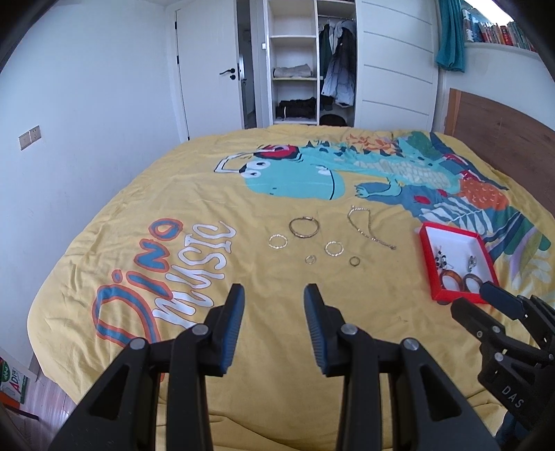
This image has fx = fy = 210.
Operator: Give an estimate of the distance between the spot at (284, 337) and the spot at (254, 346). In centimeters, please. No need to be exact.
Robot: 5 cm
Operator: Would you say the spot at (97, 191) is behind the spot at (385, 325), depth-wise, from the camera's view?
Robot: yep
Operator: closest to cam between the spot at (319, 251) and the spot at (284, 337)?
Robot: the spot at (284, 337)
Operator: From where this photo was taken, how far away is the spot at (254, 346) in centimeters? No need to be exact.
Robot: 28 cm
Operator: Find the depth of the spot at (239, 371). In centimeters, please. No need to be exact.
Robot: 25 cm
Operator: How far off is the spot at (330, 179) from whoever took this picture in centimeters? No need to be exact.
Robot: 67 cm
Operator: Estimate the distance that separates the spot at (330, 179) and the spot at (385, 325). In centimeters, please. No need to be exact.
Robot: 49 cm
